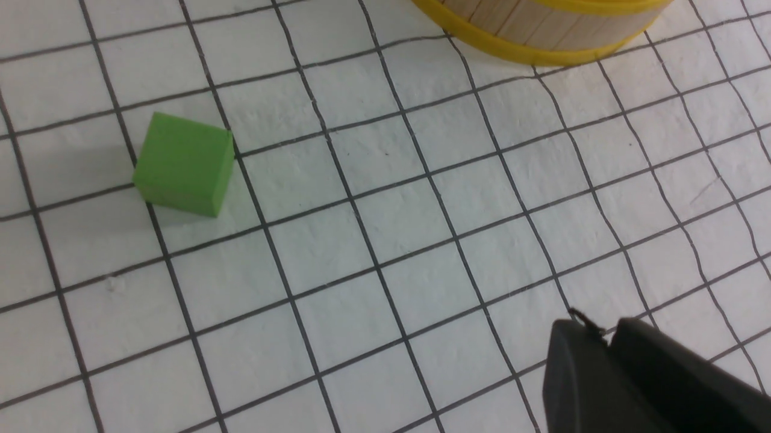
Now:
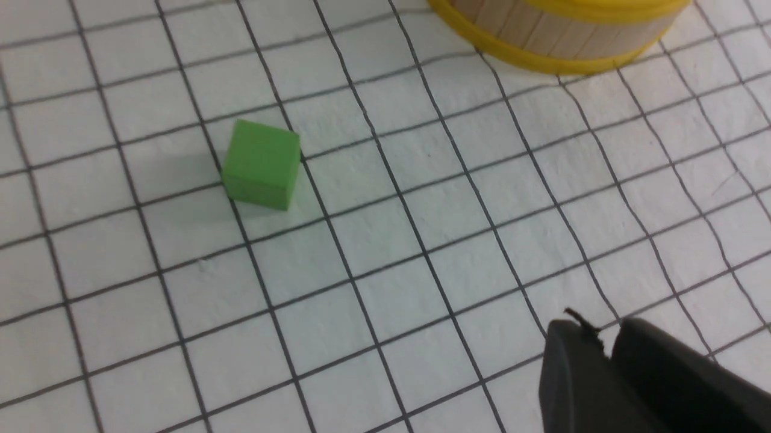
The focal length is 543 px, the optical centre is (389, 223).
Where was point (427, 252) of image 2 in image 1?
[380, 266]
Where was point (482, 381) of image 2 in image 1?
[435, 413]
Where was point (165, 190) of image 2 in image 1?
[69, 191]
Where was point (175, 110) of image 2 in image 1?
[85, 93]
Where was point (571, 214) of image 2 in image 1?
[541, 223]
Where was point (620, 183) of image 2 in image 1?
[595, 188]
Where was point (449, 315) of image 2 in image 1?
[402, 338]
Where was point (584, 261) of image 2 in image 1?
[553, 275]
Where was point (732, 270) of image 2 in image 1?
[708, 285]
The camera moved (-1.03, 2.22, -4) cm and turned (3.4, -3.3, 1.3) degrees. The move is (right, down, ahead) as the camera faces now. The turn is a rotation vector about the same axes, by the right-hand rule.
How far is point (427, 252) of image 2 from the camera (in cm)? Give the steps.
In image 1: (380, 266)
Lens distortion: small
Corrected for the turn = (380, 266) rotated by (-3.4, 3.3, -1.3) degrees = (413, 299)
Disparity in y = 299 − 252 = 47 px
Pixels from centre = 299 − 223 = 76 px
Depth = (focal length × move down − pixels from centre × move ahead) / disparity = (543 × 2.22 − 76 × (-4)) / 47 = (1205.46 − (-304)) / 47 = 1509.46 / 47 = 32.1 cm
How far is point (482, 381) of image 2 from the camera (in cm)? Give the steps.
In image 1: (435, 413)
Lens distortion: small
Corrected for the turn = (435, 413) rotated by (-3.4, 3.3, -1.3) degrees = (473, 450)
Disparity in y = 450 − 381 = 69 px
Pixels from centre = 450 − 223 = 227 px
Depth = (focal length × move down − pixels from centre × move ahead) / disparity = (543 × 2.22 − 227 × (-4)) / 69 = (1205.46 − (-908)) / 69 = 2113.46 / 69 = 30.6 cm
